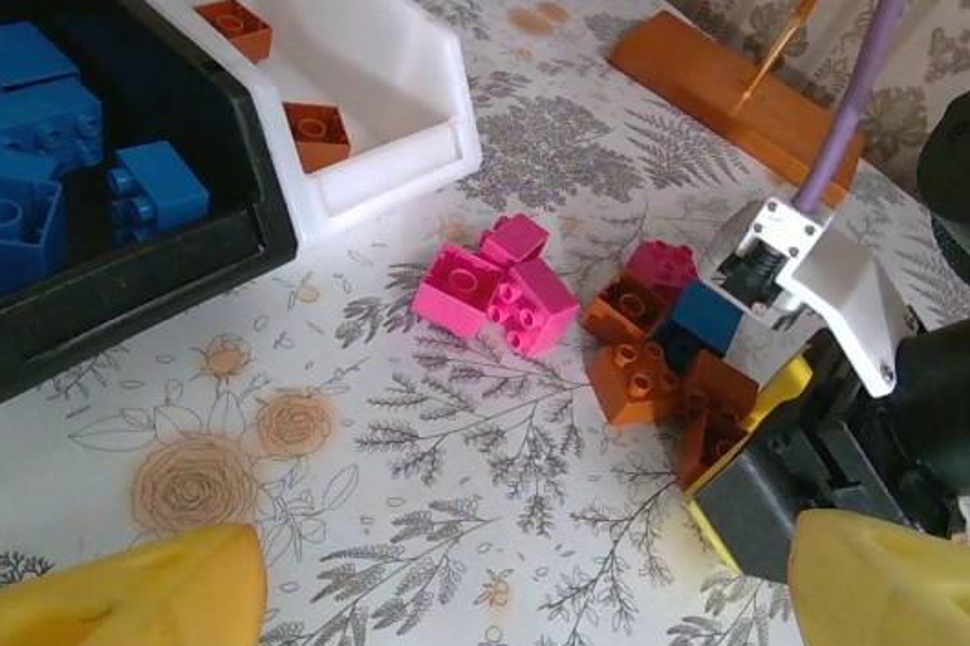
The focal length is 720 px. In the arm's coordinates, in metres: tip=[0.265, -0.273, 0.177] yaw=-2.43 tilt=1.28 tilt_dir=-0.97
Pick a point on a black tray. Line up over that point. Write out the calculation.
Black tray: pixel (107, 312)
Going straight down, the gripper lands: below the picture
Offset right in the picture ≈ -0.102 m
Offset up in the picture ≈ 0.119 m
Picture right, in the arm's axes = (cos(yaw), sin(yaw)) = (cos(-2.43), sin(-2.43)) = (-0.757, -0.653)
Picture up, in the arm's axes = (-sin(yaw), cos(yaw)) = (0.653, -0.757)
Move = offset right * picture right + offset up * picture up = -0.102 * (-0.757, -0.653) + 0.119 * (0.653, -0.757) = (0.155, -0.023) m
Target = tip + move = (0.265, -0.273) + (0.155, -0.023) = (0.420, -0.296) m
Distance to move = sqrt(0.155^2 + (-0.023)^2) = 0.157 m
Already lined up (within 0.02 m)? 0.157 >= 0.02, so no
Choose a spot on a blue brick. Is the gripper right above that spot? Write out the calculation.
Blue brick: pixel (712, 319)
Going straight down, the gripper lands: below the picture
Offset right in the picture ≈ 0.146 m
Offset up in the picture ≈ 0.199 m
Picture right, in the arm's axes = (cos(yaw), sin(yaw)) = (cos(-2.43), sin(-2.43)) = (-0.757, -0.653)
Picture up, in the arm's axes = (-sin(yaw), cos(yaw)) = (0.653, -0.757)
Move = offset right * picture right + offset up * picture up = 0.146 * (-0.757, -0.653) + 0.199 * (0.653, -0.757) = (0.019, -0.246) m
Target = tip + move = (0.265, -0.273) + (0.019, -0.246) = (0.284, -0.519) m
Distance to move = sqrt(0.019^2 + (-0.246)^2) = 0.247 m
Lined up (within 0.02 m)? 0.247 >= 0.02, so no
